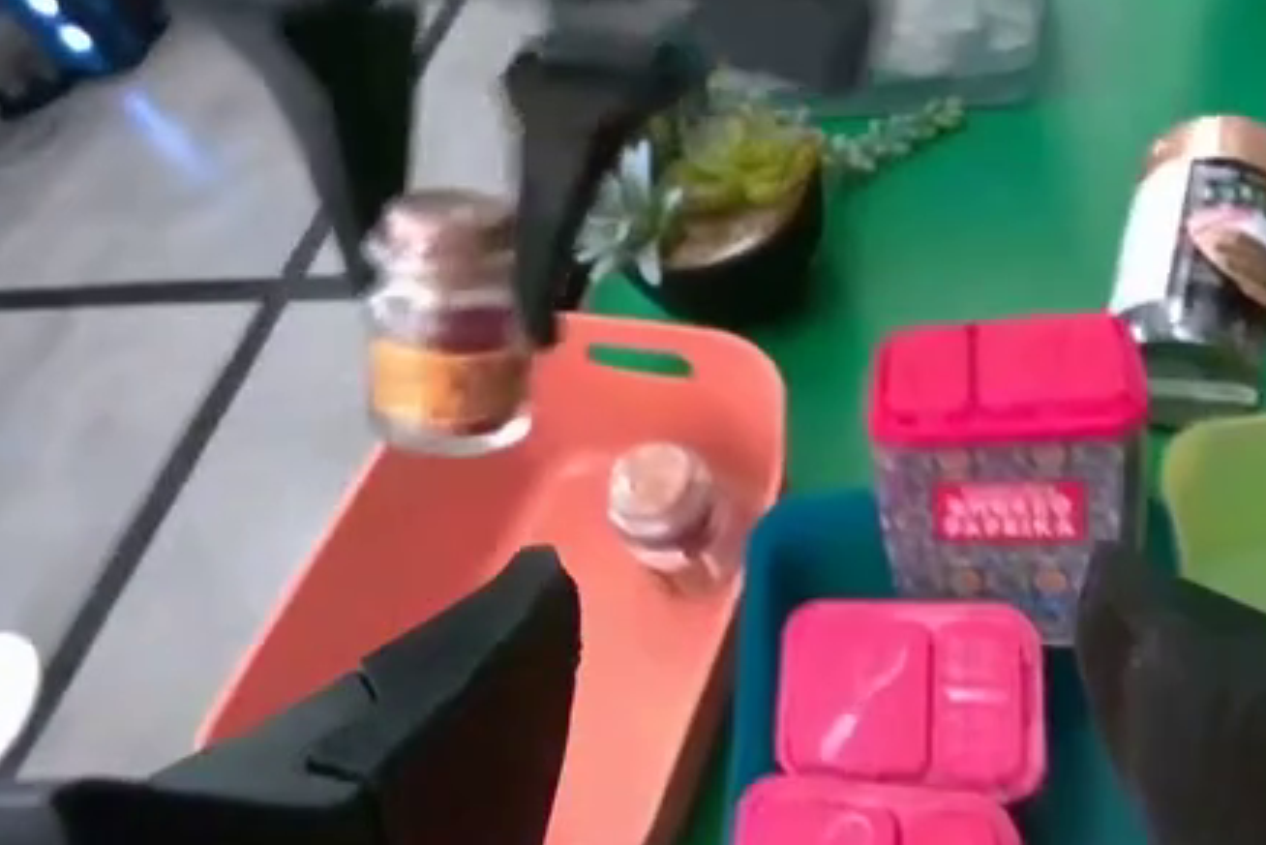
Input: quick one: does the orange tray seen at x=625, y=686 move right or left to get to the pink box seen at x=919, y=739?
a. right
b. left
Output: a
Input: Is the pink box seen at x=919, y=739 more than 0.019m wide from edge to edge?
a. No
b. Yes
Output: b
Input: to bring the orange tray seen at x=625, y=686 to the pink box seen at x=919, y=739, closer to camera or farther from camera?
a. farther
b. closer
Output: b
